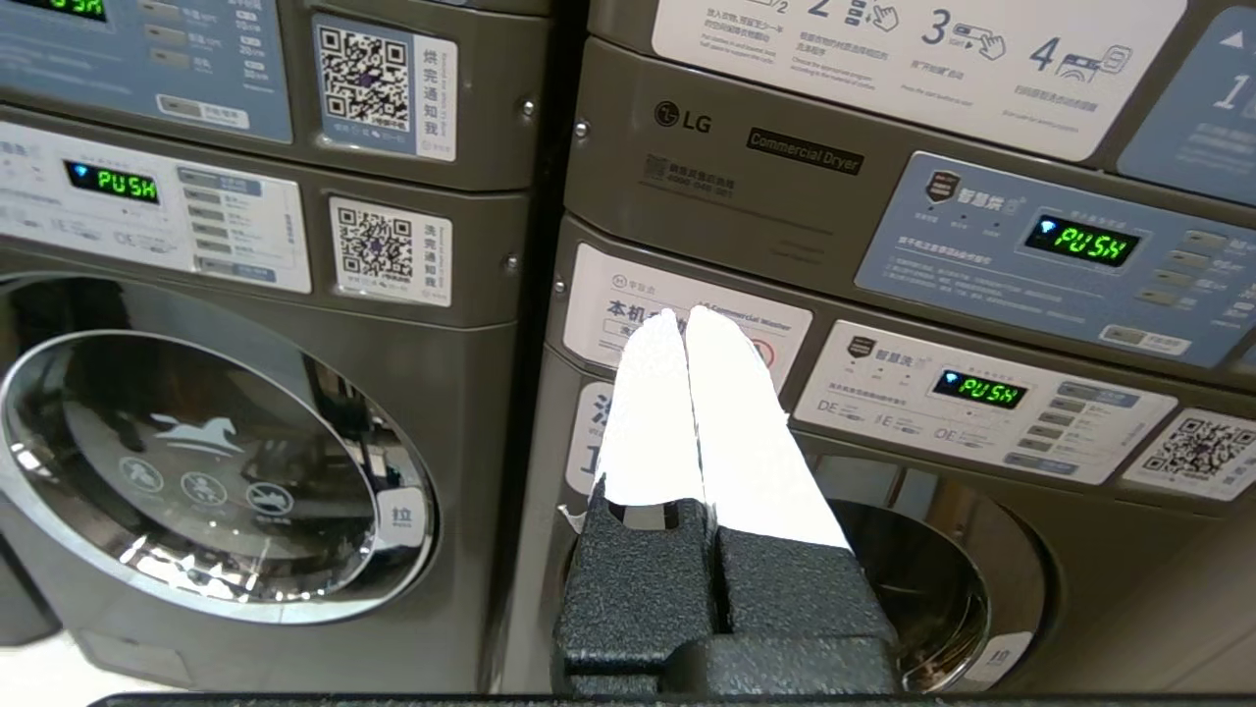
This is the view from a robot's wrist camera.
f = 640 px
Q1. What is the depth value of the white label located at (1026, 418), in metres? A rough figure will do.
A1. 0.53 metres

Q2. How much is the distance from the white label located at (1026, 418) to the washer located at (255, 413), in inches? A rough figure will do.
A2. 29 inches

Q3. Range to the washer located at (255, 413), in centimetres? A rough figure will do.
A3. 68 centimetres

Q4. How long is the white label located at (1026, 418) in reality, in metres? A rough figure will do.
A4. 0.28 metres

